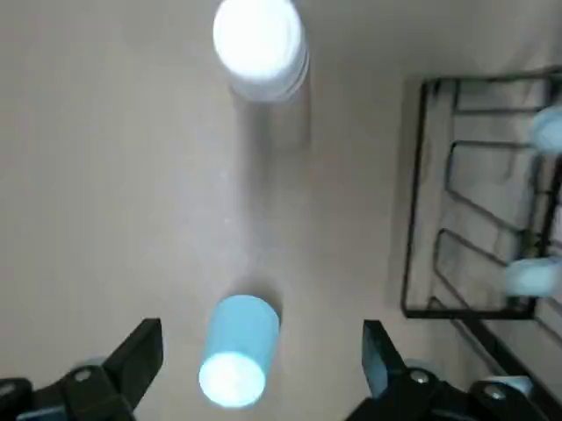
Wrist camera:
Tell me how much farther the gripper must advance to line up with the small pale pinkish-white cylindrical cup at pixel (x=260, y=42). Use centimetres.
Still 8.2 centimetres.
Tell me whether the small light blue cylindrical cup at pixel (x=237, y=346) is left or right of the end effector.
Going by the photo, left.
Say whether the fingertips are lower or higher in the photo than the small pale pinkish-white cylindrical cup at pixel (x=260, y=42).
In the photo, the fingertips appear lower than the small pale pinkish-white cylindrical cup at pixel (x=260, y=42).
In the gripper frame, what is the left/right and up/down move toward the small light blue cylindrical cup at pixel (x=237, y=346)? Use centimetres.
The gripper should go 3.2 centimetres left and 7.7 centimetres down.
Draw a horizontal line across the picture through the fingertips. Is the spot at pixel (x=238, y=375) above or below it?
The spot at pixel (x=238, y=375) appears below the fingertips in the picture.
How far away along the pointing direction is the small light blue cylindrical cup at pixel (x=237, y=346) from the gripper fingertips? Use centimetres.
12.3 centimetres.
